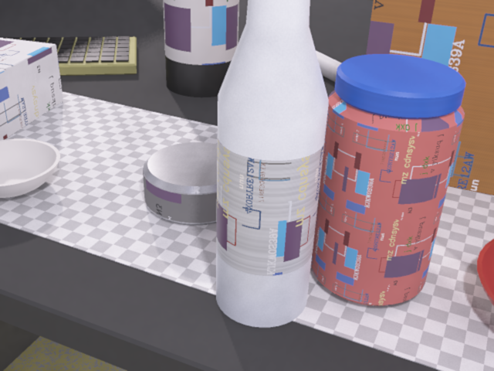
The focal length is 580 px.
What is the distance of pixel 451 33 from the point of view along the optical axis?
0.462 meters

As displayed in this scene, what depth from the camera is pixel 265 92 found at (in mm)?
289

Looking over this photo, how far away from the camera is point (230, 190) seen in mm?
321

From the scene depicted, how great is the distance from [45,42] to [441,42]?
559mm

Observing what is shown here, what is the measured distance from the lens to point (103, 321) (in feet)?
1.179

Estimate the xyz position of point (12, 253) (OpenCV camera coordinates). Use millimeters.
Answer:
(-167, 49, 415)

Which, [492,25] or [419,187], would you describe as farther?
[492,25]

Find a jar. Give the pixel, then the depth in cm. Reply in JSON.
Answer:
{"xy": [385, 175], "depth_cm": 32.6}

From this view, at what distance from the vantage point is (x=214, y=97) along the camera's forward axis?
2.281 ft

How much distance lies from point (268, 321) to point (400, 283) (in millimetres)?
86

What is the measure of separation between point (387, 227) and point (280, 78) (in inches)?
4.55

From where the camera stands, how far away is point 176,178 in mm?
446

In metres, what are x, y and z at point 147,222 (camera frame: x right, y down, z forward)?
(-0.077, 0.029, 0.454)

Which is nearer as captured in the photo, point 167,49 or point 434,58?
point 434,58

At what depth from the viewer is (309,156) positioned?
12.16 inches

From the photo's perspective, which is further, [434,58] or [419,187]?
[434,58]

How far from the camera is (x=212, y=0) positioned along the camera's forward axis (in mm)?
639

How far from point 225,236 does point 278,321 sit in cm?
6.5
